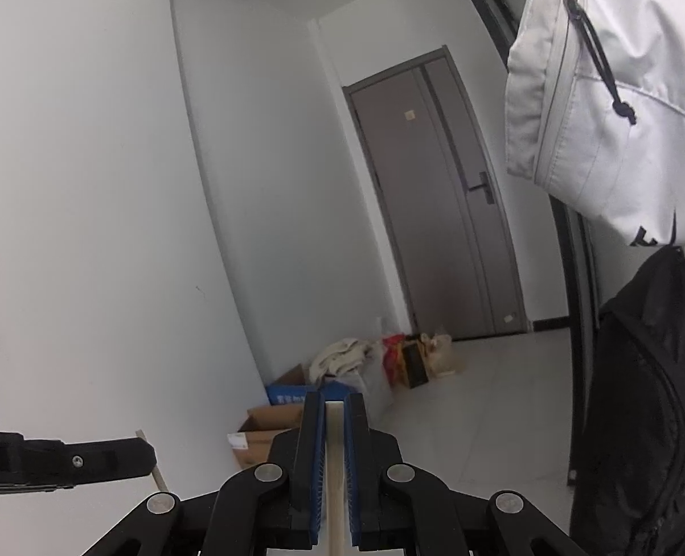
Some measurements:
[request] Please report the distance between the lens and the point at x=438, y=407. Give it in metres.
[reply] From the viewpoint of this photo, the point at x=438, y=407 is 1.55 m away.
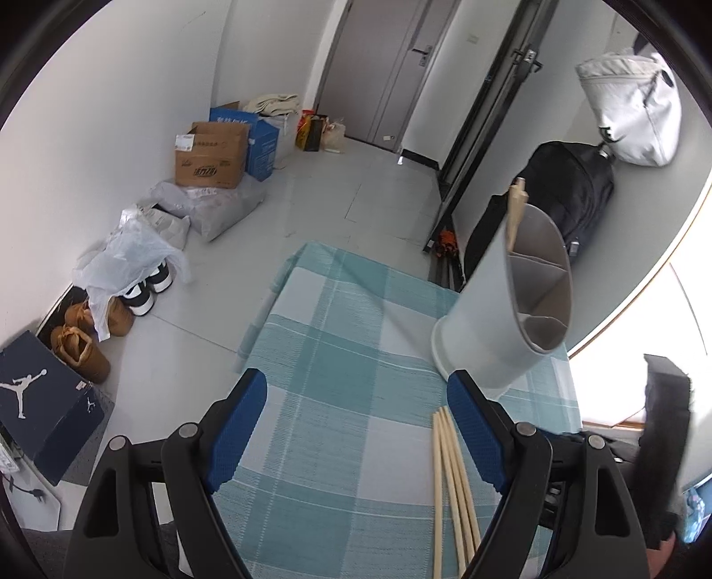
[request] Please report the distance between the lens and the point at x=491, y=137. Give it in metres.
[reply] From the viewpoint of this photo, the point at x=491, y=137 is 0.76 m away.
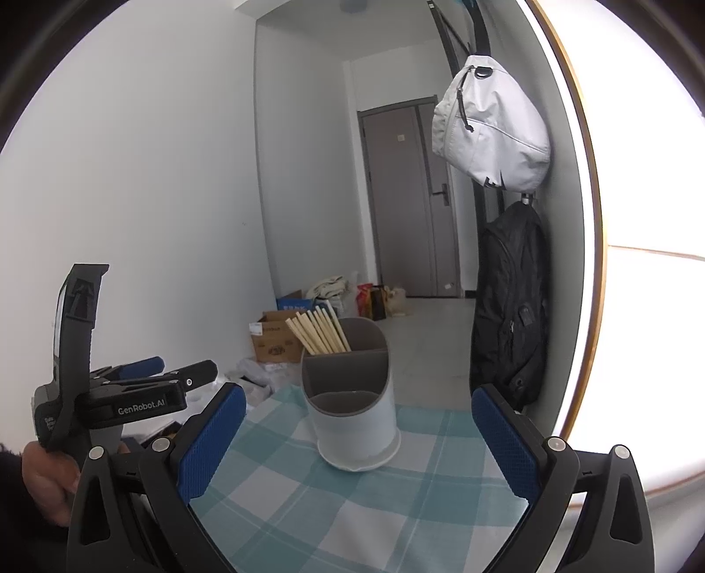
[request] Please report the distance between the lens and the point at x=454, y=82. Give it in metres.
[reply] From the viewpoint of this photo, the point at x=454, y=82 is 0.32 m away.
